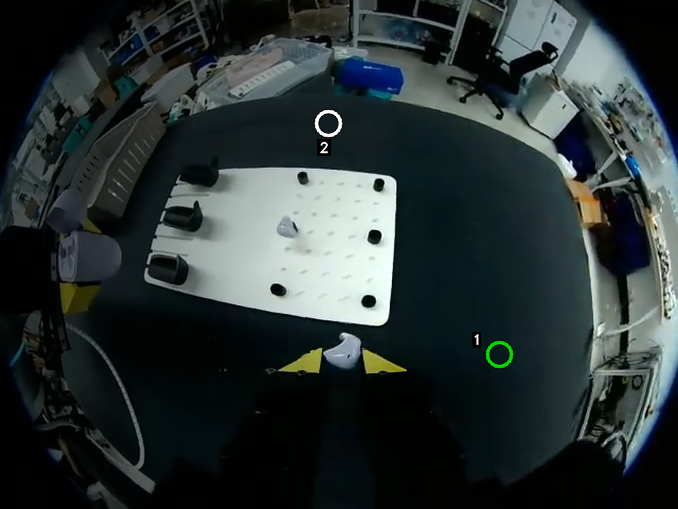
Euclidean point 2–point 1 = 36 cm.
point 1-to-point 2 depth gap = 8 cm.
